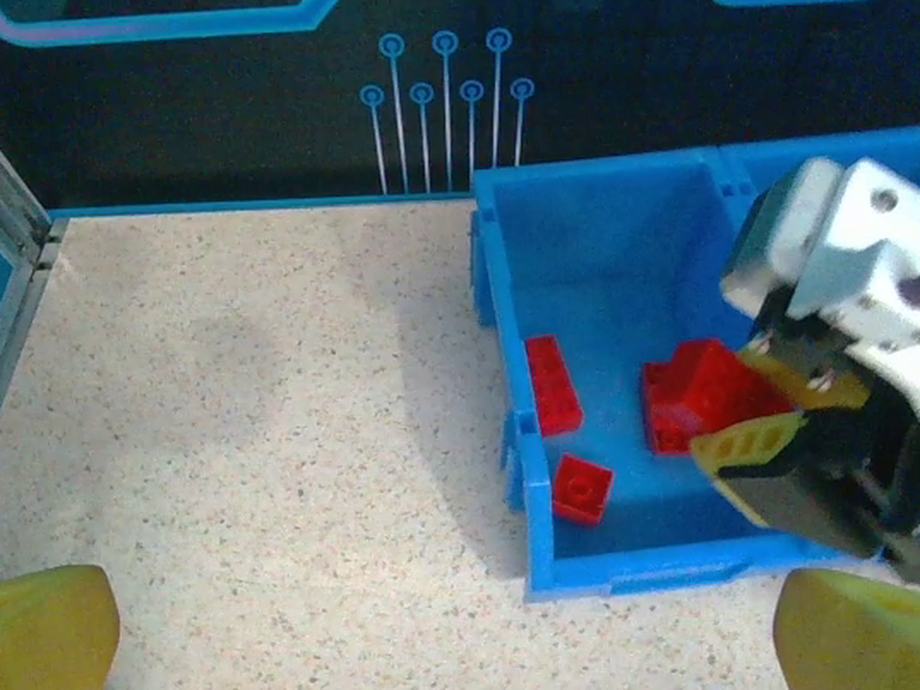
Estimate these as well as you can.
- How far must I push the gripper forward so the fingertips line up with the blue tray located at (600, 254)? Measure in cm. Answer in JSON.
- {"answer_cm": 37.9}
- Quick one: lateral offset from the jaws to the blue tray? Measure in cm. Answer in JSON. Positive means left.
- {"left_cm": -10.9}
